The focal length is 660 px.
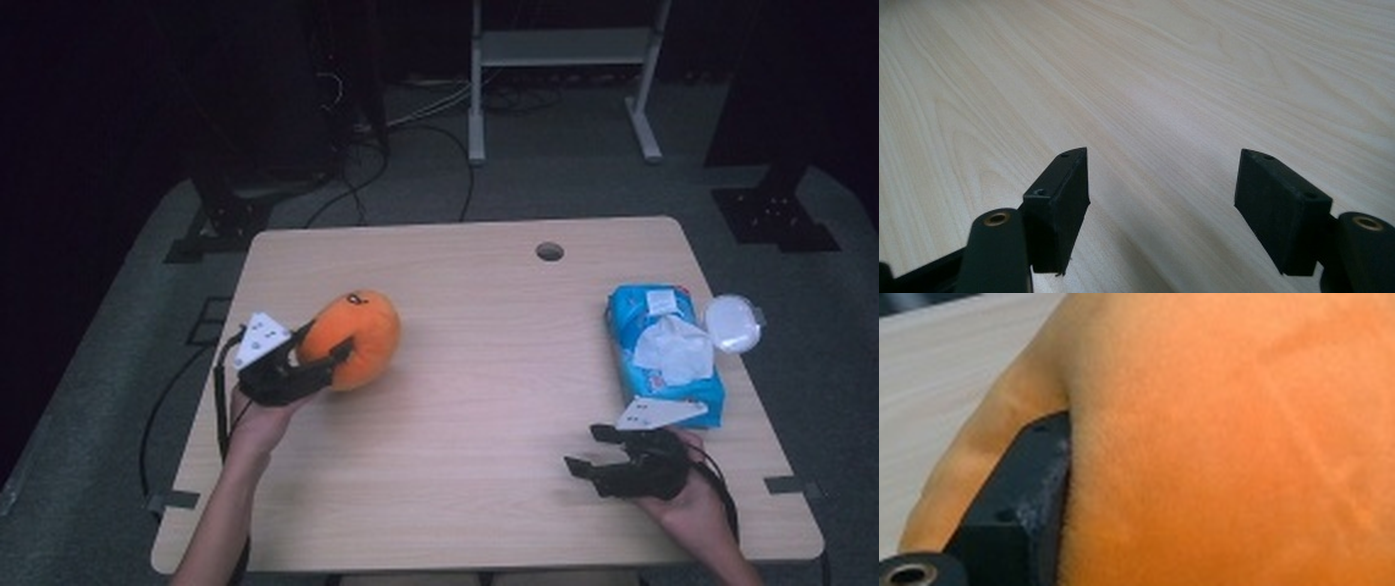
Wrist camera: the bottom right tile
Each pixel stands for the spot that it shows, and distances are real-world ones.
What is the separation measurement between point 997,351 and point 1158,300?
308 millimetres

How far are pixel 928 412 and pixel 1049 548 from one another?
282 mm

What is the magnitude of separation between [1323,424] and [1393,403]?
0.011m

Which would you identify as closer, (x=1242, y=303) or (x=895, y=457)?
(x=1242, y=303)

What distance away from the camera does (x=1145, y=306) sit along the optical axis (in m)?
0.094

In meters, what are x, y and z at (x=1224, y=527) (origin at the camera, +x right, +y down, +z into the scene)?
(0.011, 0.010, 0.079)

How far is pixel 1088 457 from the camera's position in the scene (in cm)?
8.5

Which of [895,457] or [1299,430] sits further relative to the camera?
[895,457]

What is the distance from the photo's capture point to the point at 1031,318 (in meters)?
0.420

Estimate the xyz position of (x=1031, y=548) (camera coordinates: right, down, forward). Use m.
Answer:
(-0.011, 0.012, 0.073)

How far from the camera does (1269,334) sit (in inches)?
3.49

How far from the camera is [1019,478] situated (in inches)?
3.18

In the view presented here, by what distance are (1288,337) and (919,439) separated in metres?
0.268

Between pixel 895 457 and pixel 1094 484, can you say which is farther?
pixel 895 457

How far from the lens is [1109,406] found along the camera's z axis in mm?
87

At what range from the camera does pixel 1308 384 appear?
85 mm

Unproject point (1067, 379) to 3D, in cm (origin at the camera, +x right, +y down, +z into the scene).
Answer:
(-1.0, -0.9, 9.9)

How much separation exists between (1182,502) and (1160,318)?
2.8 centimetres

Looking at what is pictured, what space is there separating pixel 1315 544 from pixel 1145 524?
20 mm

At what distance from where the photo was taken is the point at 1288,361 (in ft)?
0.283

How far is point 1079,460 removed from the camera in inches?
3.36
